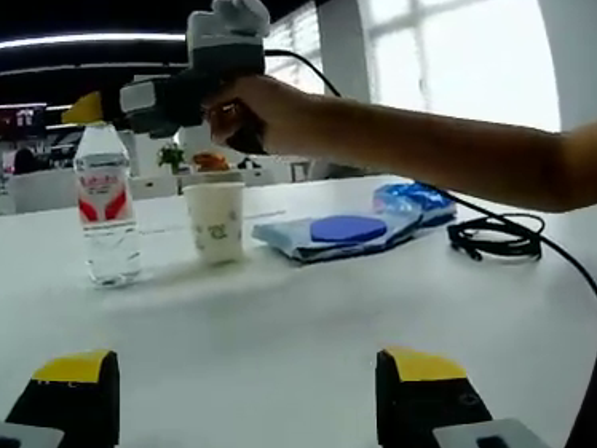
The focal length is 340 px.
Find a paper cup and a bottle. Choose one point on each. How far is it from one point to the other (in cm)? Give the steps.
Paper cup: pixel (214, 204), depth ~ 36.4 cm
Bottle: pixel (110, 244), depth ~ 29.8 cm
Offset across the image ~ 9.9 cm
Depth offset = 36.4 - 29.8 = 6.6 cm
Distance = sqrt(offset across the image**2 + depth offset**2) = sqrt(9.9**2 + 6.6**2) = 11.9 cm
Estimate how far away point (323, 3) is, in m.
3.519
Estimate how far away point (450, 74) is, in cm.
229.3
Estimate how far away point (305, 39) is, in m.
3.959
